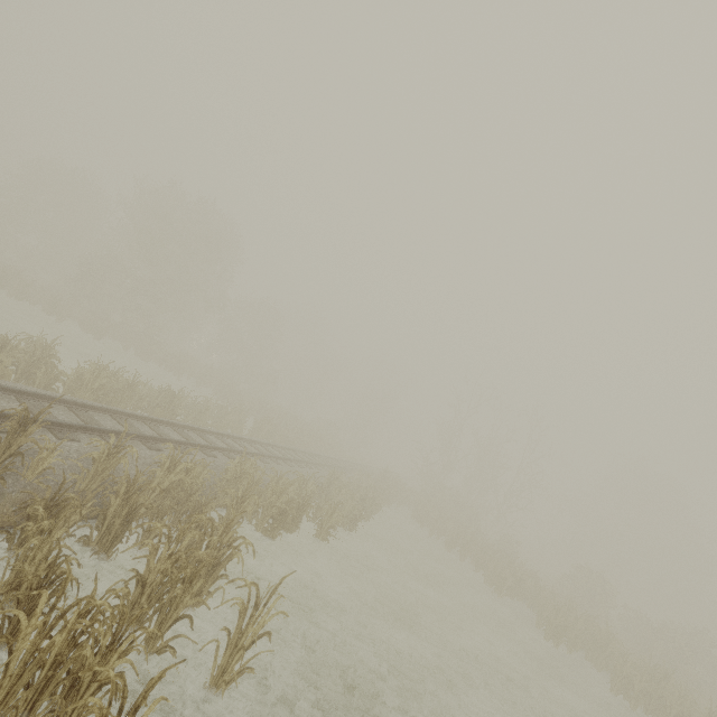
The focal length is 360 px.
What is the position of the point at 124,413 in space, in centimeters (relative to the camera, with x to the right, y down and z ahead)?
(-721, 171, 1107)

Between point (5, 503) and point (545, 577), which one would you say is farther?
point (545, 577)

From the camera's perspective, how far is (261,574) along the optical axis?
923cm

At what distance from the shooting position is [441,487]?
3494cm

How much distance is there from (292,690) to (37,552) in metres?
4.68

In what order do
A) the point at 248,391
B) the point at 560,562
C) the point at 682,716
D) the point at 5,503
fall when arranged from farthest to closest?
the point at 560,562 → the point at 248,391 → the point at 682,716 → the point at 5,503

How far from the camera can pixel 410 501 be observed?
33.0 metres

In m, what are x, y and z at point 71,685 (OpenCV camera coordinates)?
(-3.12, 3.54, 3.89)

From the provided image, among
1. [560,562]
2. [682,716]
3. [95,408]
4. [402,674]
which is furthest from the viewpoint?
[560,562]

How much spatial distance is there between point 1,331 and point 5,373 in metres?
10.2

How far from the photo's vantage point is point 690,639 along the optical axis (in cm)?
2511

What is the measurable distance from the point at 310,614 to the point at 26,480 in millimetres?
6652

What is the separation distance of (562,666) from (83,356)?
91.4 feet

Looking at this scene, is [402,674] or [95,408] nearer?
[402,674]

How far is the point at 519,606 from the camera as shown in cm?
1972

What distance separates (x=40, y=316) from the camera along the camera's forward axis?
24.2 m

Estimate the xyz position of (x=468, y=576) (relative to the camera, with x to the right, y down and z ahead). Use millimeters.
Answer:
(6252, 12346, 20312)

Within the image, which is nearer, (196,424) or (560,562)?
(196,424)

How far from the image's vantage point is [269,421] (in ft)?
72.6

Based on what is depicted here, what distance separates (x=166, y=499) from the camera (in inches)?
328
